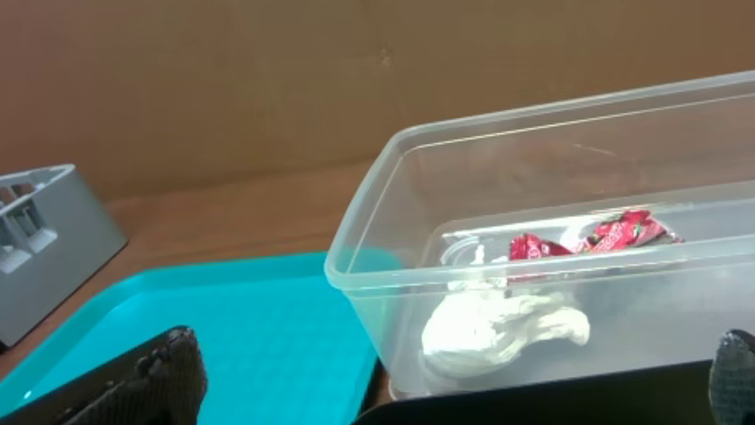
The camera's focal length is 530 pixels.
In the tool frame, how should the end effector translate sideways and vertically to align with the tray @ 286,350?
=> 12.2 cm left and 21.0 cm down
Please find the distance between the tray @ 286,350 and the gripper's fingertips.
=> 32.6 cm
